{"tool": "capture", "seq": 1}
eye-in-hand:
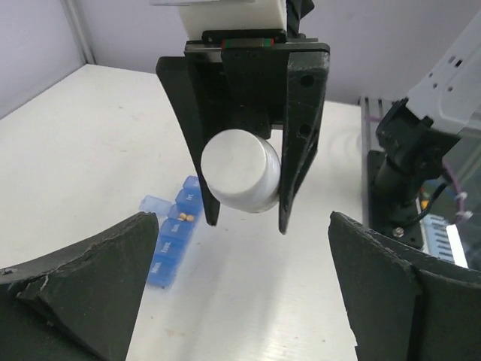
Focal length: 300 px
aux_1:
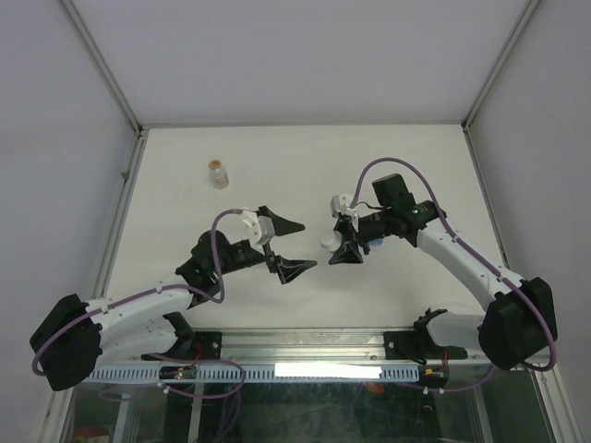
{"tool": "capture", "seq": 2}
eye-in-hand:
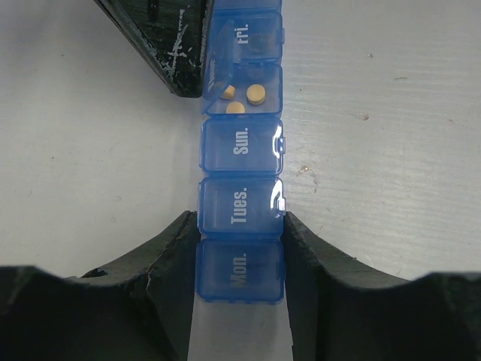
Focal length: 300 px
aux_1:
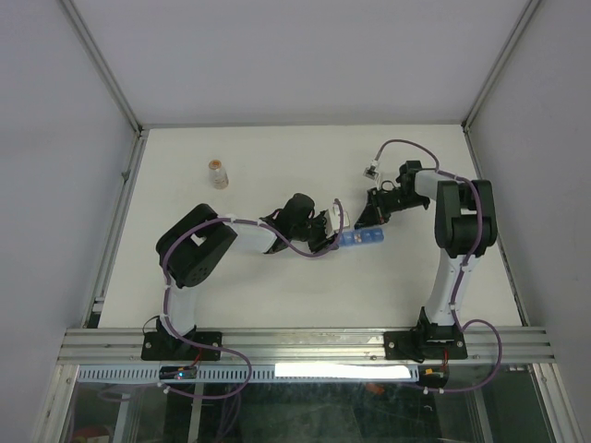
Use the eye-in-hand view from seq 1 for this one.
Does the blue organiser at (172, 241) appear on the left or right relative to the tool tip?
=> Left
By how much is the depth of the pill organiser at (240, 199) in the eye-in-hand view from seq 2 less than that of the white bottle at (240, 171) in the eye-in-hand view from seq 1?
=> 34 millimeters
